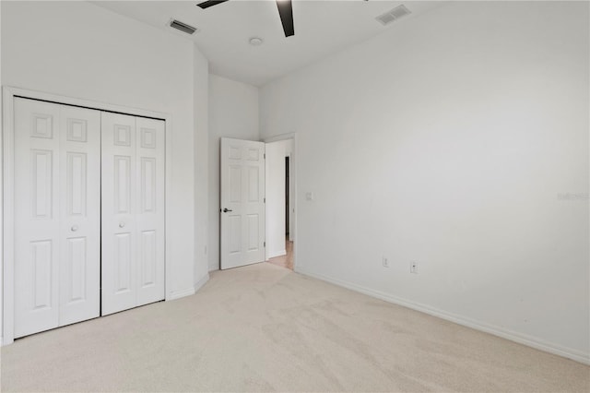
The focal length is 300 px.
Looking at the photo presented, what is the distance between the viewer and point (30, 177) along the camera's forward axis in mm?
2537

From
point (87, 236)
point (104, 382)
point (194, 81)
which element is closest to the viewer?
point (104, 382)

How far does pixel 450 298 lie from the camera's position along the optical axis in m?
2.87

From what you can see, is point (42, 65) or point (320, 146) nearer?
point (42, 65)

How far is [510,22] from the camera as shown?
2.49 metres

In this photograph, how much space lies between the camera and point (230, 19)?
3.12 meters

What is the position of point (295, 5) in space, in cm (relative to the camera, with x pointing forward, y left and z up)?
(288, 0, 185)

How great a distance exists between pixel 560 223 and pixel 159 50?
13.5ft

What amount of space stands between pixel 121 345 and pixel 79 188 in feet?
4.84

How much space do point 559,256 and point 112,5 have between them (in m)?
4.49

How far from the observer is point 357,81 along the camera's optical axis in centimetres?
367

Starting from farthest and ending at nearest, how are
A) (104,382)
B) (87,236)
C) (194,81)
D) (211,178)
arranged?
(211,178) > (194,81) > (87,236) > (104,382)

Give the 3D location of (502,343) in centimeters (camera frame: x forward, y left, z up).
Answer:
(244, -171, -121)

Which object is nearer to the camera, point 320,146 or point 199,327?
point 199,327

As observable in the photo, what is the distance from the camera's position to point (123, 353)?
89.3 inches

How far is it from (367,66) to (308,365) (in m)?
3.21

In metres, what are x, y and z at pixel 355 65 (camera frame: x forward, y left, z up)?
(3.68, -0.75, 1.62)

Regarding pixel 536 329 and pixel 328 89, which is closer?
pixel 536 329

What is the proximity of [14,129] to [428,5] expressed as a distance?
3.88m

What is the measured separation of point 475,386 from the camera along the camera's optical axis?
1.90 metres

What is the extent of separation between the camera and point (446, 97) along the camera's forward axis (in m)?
2.89

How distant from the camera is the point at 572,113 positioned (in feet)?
7.32

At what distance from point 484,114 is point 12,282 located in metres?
4.28
